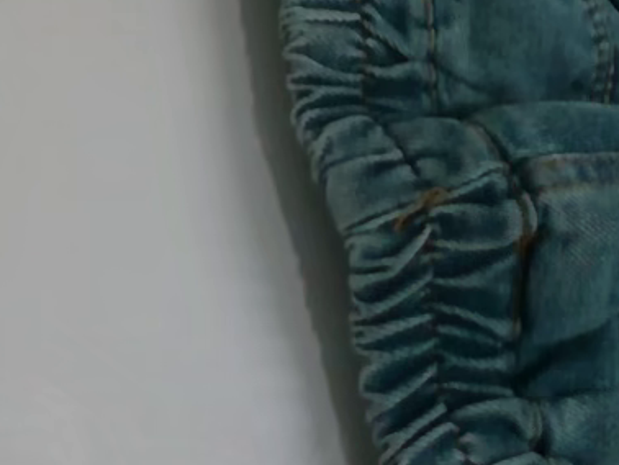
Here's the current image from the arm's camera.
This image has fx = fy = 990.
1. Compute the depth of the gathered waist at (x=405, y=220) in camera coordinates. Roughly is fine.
It's about 207 mm away.
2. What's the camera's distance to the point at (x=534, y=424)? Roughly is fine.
It's about 221 mm away.
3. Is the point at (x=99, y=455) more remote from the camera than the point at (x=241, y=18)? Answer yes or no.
no
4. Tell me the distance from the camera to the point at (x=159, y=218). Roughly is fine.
Roughly 195 mm.
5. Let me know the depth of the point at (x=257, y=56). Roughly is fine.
221 mm.
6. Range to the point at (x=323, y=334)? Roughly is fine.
Close to 212 mm.
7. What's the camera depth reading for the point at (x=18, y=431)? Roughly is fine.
It's about 169 mm away.
